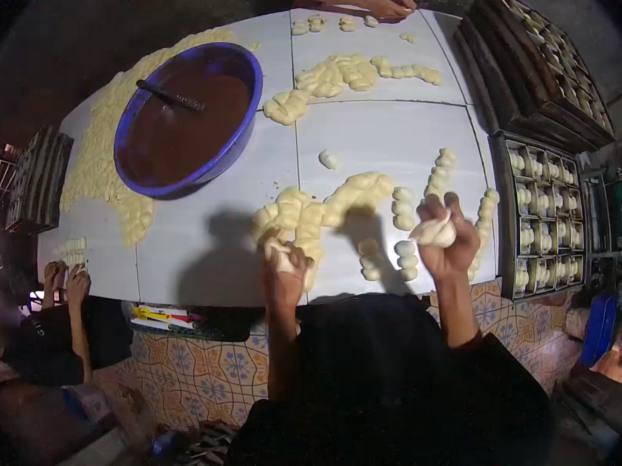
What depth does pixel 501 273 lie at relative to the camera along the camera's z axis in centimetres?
48.6

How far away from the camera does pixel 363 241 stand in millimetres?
500

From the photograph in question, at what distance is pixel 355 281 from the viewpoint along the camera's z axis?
1.689ft

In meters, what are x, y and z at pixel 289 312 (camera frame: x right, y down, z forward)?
(-0.038, 0.145, 0.417)

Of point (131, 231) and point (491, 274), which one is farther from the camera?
point (131, 231)

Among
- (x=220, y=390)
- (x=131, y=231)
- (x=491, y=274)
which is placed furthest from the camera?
(x=220, y=390)

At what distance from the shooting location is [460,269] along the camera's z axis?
0.27 metres

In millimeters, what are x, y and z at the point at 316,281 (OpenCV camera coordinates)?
(11, 104, 513)

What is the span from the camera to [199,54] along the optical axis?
480 millimetres

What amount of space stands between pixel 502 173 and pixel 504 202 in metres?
0.08

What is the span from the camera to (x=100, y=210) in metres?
0.57

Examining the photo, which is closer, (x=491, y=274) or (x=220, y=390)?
(x=491, y=274)

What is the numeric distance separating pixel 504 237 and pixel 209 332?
0.93 m

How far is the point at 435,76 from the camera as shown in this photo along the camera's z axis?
0.52 meters

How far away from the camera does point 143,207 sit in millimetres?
552

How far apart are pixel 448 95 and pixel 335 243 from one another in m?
0.53

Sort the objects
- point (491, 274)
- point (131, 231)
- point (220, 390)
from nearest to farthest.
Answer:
point (491, 274) < point (131, 231) < point (220, 390)

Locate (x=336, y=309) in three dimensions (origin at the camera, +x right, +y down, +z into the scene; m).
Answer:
(0.050, 0.155, 0.463)

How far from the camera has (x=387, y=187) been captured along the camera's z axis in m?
0.51

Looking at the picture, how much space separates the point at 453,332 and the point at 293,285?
0.954 ft

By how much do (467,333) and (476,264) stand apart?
0.25 meters

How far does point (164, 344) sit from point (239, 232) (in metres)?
1.59
